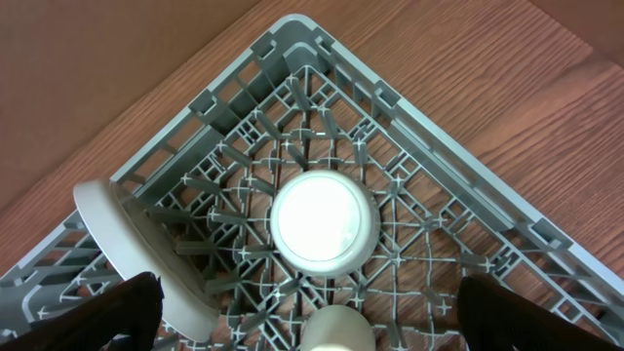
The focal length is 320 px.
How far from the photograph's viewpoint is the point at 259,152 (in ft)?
1.373

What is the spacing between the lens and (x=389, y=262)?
0.359m

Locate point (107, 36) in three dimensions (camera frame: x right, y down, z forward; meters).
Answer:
(-0.252, -0.172, 0.392)

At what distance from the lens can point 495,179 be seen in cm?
27.2

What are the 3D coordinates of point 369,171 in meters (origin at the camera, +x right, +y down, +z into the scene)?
(0.073, -0.004, 0.388)

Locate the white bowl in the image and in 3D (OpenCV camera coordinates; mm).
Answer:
[324,223], at (14, 47, 300)

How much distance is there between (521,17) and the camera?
15.96 inches

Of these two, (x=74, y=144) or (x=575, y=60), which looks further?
(x=74, y=144)

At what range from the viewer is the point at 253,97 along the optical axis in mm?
408

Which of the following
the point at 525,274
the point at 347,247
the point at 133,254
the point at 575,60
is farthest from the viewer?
the point at 575,60

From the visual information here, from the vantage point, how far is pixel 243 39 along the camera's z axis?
1.573 ft

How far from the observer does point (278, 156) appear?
413 mm

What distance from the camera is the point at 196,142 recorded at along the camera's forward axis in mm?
386

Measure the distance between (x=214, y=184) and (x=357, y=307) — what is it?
224mm

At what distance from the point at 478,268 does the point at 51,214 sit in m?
0.595

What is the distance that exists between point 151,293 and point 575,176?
0.436m

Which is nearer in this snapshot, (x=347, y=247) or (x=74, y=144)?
(x=347, y=247)

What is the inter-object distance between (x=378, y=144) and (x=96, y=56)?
14.83 inches
